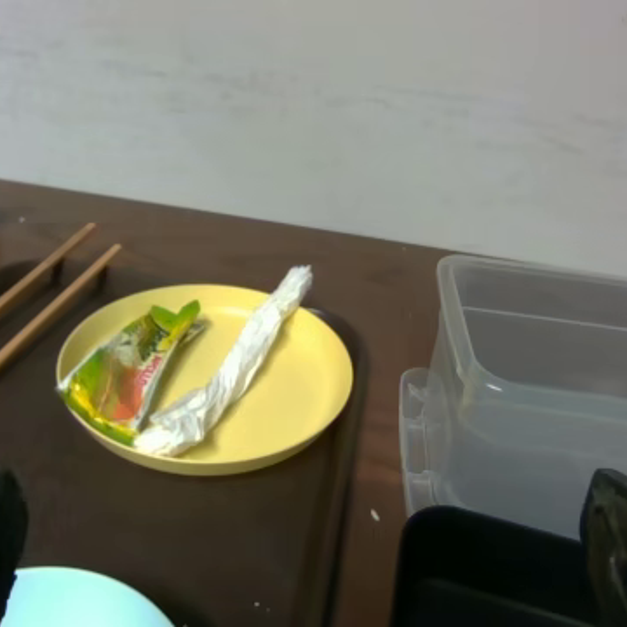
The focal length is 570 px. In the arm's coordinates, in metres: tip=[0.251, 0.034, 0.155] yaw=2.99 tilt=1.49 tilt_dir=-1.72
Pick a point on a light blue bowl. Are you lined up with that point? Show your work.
Light blue bowl: pixel (75, 598)
Going straight down, the gripper lands: below the picture
Offset right in the picture ≈ -0.069 m
Offset up in the picture ≈ 0.054 m
Picture right, in the arm's axes = (cos(yaw), sin(yaw)) = (cos(2.99), sin(2.99)) = (-0.989, 0.151)
Picture up, in the arm's axes = (-sin(yaw), cos(yaw)) = (-0.151, -0.989)
Move = offset right · picture right + offset up · picture up = -0.069 · (-0.989, 0.151) + 0.054 · (-0.151, -0.989) = (0.060, -0.064) m
Goal = tip + move = (0.251, 0.034) + (0.060, -0.064) = (0.311, -0.030) m
Length of the move = √(0.060² + (-0.064)²) = 0.088 m
Lined up (within 0.02 m)? 0.088 ≥ 0.02, so no
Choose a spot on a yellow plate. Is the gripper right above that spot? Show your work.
Yellow plate: pixel (291, 403)
Going straight down, the gripper lands: below the picture
Offset right in the picture ≈ 0.005 m
Offset up in the picture ≈ 0.219 m
Picture right, in the arm's axes = (cos(yaw), sin(yaw)) = (cos(2.99), sin(2.99)) = (-0.989, 0.151)
Picture up, in the arm's axes = (-sin(yaw), cos(yaw)) = (-0.151, -0.989)
Move = offset right · picture right + offset up · picture up = 0.005 · (-0.989, 0.151) + 0.219 · (-0.151, -0.989) = (-0.038, -0.216) m
Goal = tip + move = (0.251, 0.034) + (-0.038, -0.216) = (0.213, -0.182) m
Length of the move = √((-0.038)² + (-0.216)²) = 0.219 m
Lined up (within 0.02 m)? 0.219 ≥ 0.02, so no
